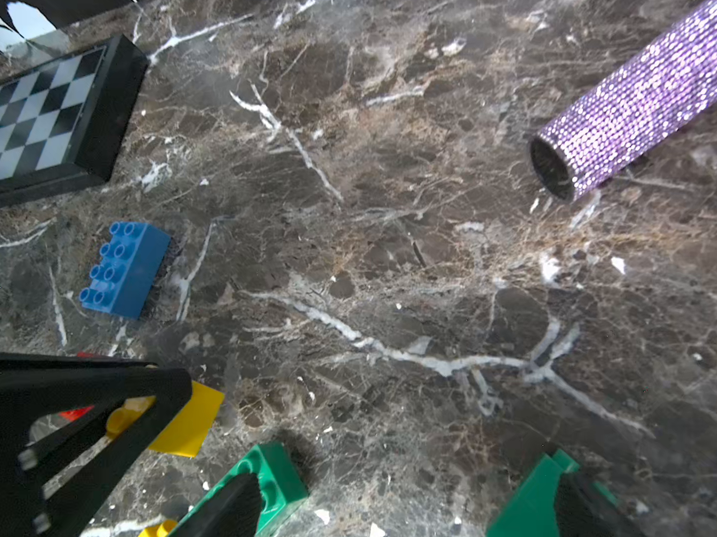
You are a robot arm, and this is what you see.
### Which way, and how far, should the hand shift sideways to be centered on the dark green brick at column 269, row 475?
6.5 centimetres to the left

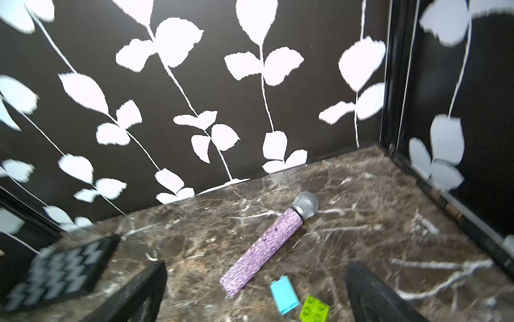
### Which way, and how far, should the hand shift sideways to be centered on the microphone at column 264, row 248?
1.7 centimetres to the right

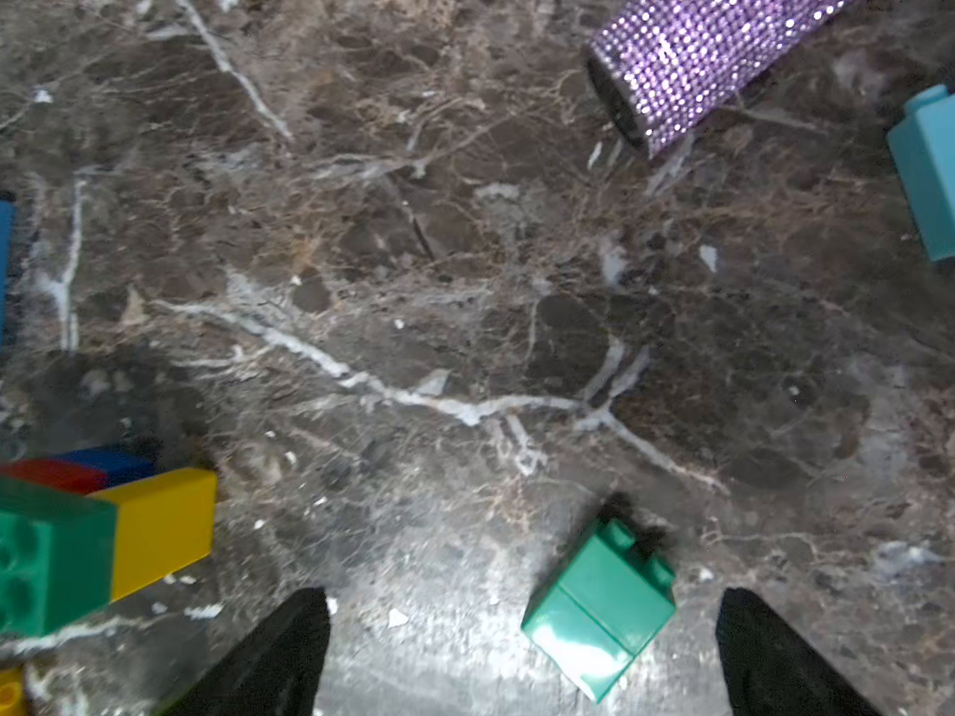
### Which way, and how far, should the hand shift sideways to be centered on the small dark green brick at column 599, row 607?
2.4 centimetres to the right

